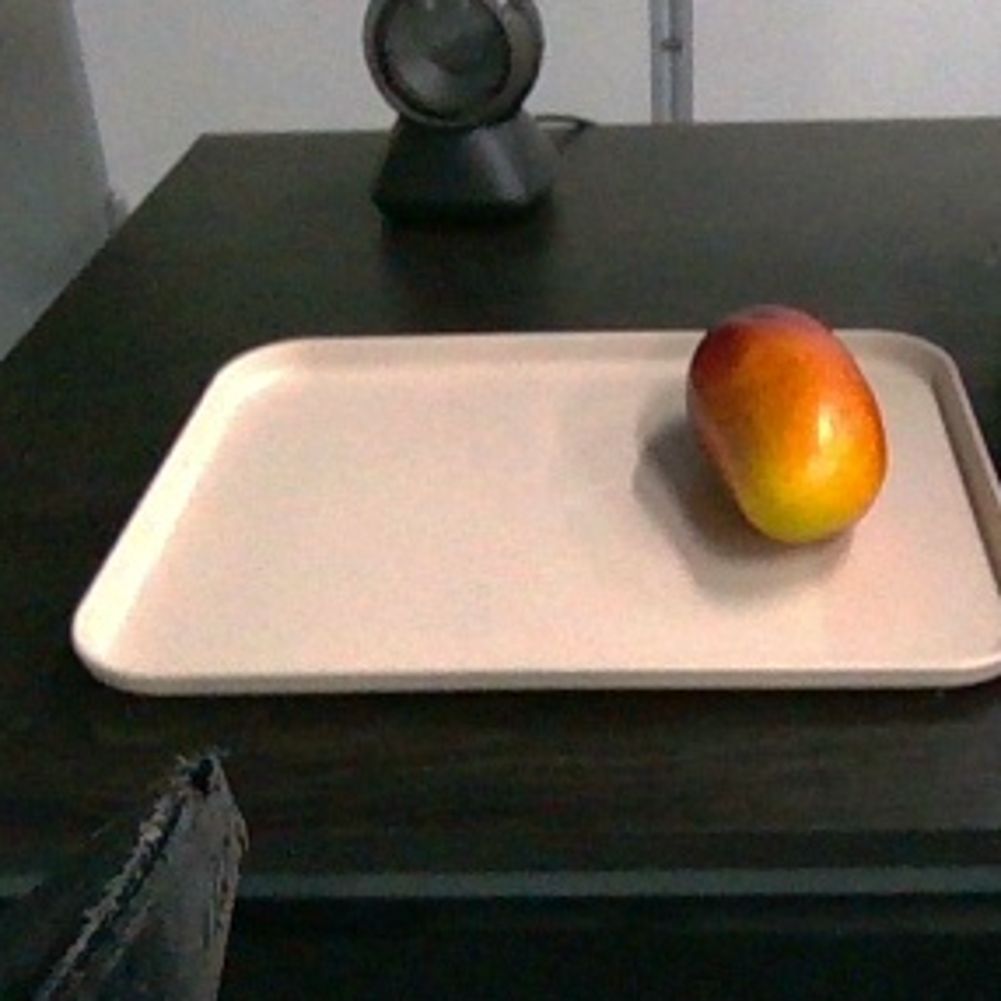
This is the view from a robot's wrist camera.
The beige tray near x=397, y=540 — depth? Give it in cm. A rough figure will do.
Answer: Roughly 49 cm.
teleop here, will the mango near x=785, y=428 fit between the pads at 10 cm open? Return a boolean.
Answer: True
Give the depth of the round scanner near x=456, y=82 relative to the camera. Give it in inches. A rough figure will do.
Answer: Roughly 29 in.
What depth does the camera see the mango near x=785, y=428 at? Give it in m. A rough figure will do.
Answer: Roughly 0.46 m.
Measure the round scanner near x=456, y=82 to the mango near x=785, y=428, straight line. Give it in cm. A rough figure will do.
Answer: Roughly 36 cm.
